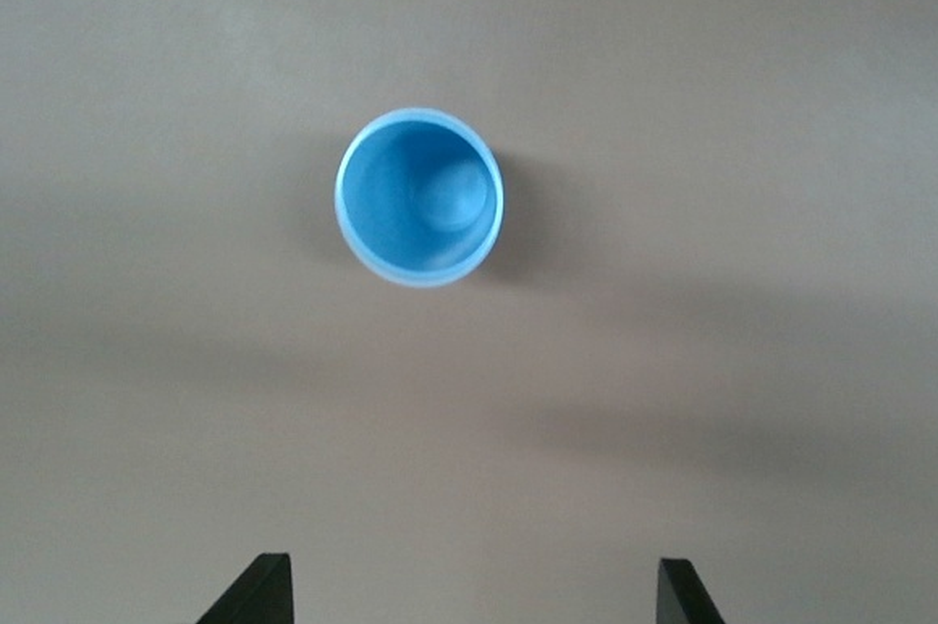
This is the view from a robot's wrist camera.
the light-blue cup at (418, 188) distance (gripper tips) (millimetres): 276
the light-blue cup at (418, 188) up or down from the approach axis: up
